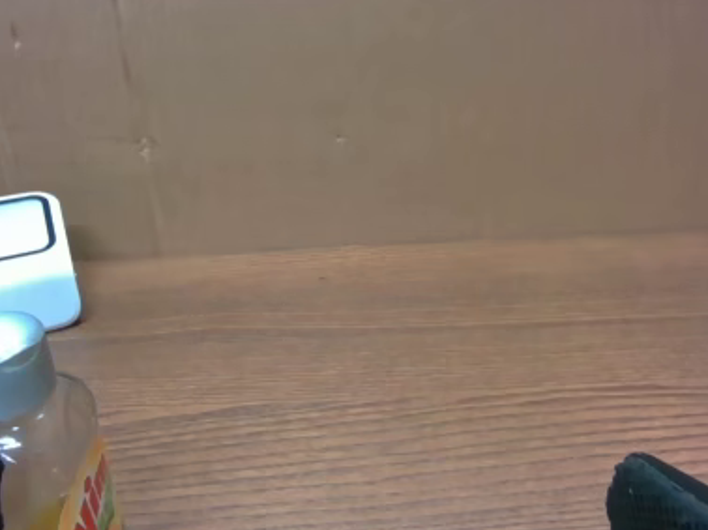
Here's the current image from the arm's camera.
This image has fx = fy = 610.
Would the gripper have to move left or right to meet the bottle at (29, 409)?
Left, as far as I can tell.
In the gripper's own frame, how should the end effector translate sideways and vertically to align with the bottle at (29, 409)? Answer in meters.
Shift 0.092 meters to the left and 0.050 meters down.
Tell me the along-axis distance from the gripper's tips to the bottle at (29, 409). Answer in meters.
Approx. 0.081 meters.
